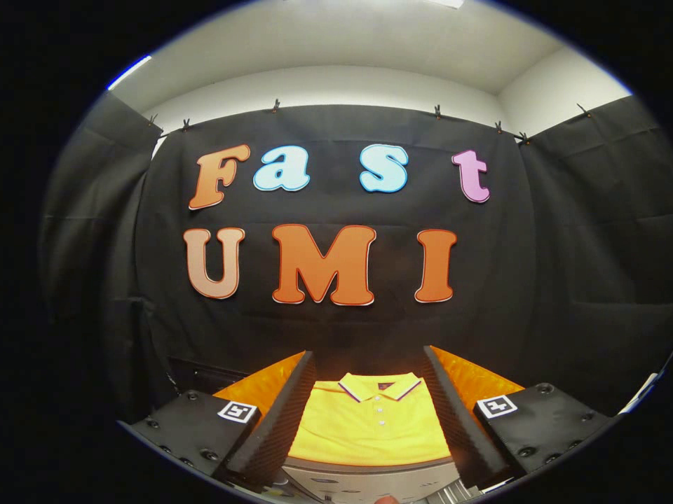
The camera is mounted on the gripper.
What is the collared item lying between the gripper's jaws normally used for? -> It is normally worn as clothing on the upper body.
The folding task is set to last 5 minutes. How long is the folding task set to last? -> The folding task is set to last 5 minutes.
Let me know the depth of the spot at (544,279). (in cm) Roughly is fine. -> 74
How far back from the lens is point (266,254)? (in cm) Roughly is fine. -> 81
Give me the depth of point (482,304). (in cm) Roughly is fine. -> 80
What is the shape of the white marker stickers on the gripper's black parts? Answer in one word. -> Square
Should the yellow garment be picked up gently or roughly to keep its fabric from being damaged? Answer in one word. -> Gently
